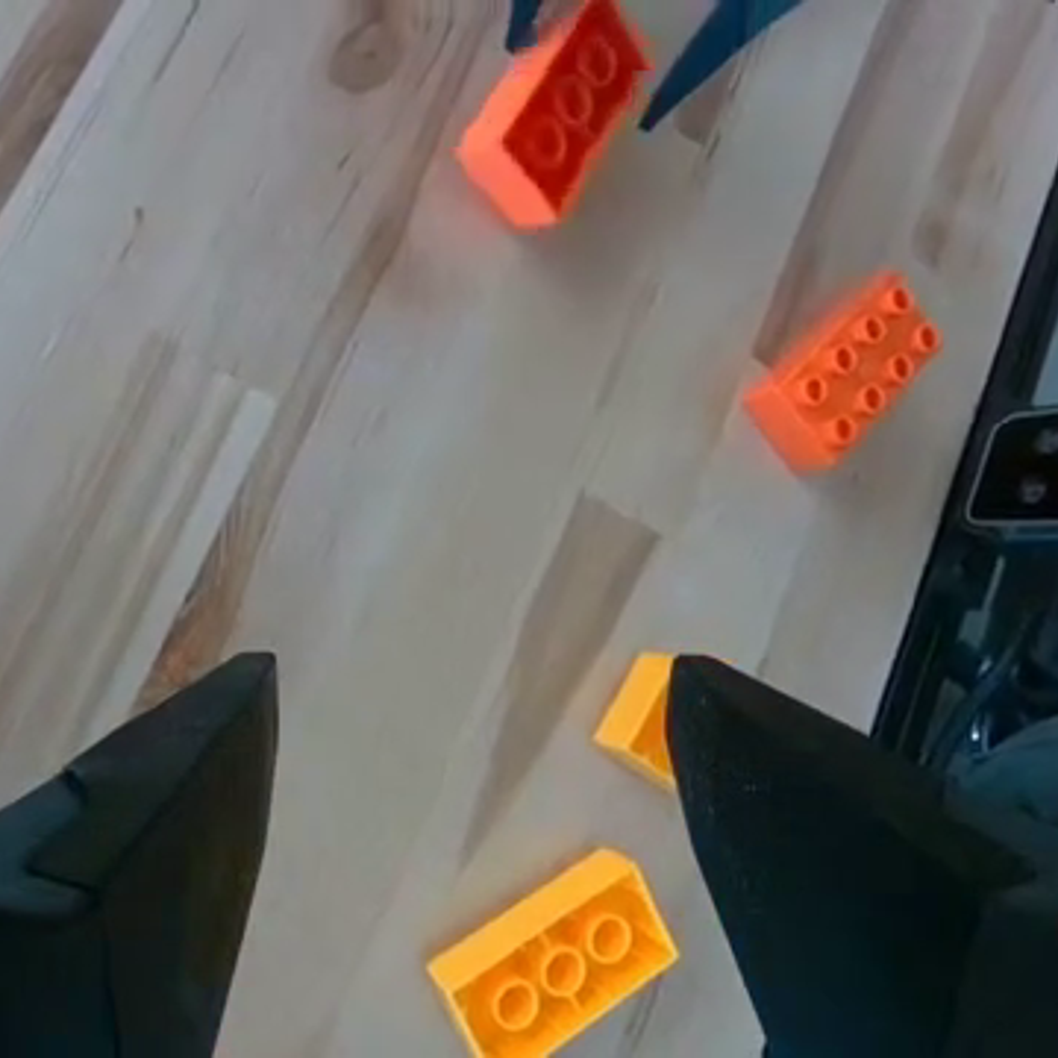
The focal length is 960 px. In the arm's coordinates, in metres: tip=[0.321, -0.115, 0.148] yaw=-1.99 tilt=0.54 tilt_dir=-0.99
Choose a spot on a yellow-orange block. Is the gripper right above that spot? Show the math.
Yellow-orange block: pixel (577, 944)
Where the gripper would land: (264, 661)
Offset right in the image ≈ 0.085 m
Offset up in the image ≈ -0.079 m
Image right, in the arm's axes = (cos(yaw), sin(yaw)) = (cos(-1.99), sin(-1.99)) = (-0.407, -0.913)
Image up, in the arm's axes = (-sin(yaw), cos(yaw)) = (0.913, -0.407)
Move = offset right × image right + offset up × image up = 0.085 × (-0.407, -0.913) + (-0.079) × (0.913, -0.407) = (-0.107, -0.045) m
New position = tip + move = (0.321, -0.115) + (-0.107, -0.045) = (0.214, -0.160) m
Distance to move = √((-0.107)² + (-0.045)²) = 0.116 m
Lined up (within 0.02 m)? 0.116 ≥ 0.02, so no
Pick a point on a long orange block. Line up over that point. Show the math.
Long orange block: pixel (830, 392)
Where the gripper would land: (264, 661)
Offset right in the image ≈ 0.176 m
Offset up in the image ≈ 0.083 m
Image right, in the arm's axes = (cos(yaw), sin(yaw)) = (cos(-1.99), sin(-1.99)) = (-0.407, -0.913)
Image up, in the arm's axes = (-sin(yaw), cos(yaw)) = (0.913, -0.407)
Move = offset right × image right + offset up × image up = 0.176 × (-0.407, -0.913) + 0.083 × (0.913, -0.407) = (0.004, -0.194) m
New position = tip + move = (0.321, -0.115) + (0.004, -0.194) = (0.325, -0.309) m
Distance to move = √(0.004² + (-0.194)²) = 0.194 m
Lined up already (within 0.02 m)? 0.194 ≥ 0.02, so no
